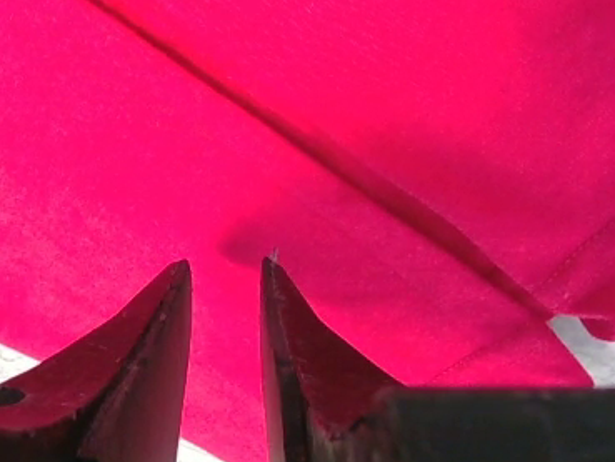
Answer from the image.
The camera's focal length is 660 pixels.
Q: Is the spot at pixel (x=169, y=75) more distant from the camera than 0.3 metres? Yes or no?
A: no
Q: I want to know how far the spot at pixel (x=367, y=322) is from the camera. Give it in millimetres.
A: about 174 millimetres
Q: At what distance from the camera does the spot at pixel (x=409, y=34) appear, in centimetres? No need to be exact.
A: about 13 centimetres
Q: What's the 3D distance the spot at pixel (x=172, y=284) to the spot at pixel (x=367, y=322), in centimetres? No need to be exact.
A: about 6 centimetres
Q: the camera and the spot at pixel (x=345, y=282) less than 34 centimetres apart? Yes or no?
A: yes
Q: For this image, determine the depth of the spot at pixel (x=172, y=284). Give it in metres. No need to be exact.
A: about 0.13 metres
